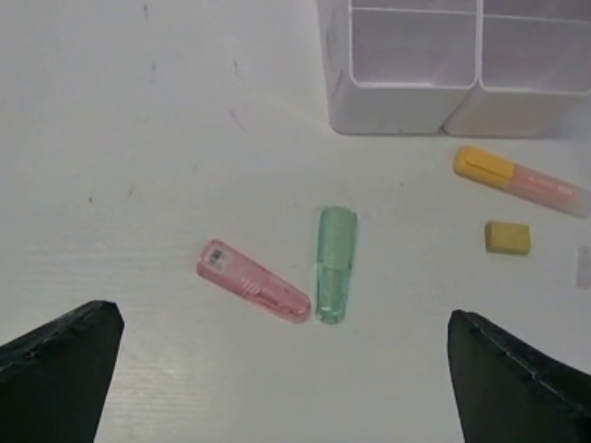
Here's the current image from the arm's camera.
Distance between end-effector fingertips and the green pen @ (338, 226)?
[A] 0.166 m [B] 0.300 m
[B] 0.300 m
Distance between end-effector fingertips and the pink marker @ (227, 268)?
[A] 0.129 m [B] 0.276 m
[B] 0.276 m
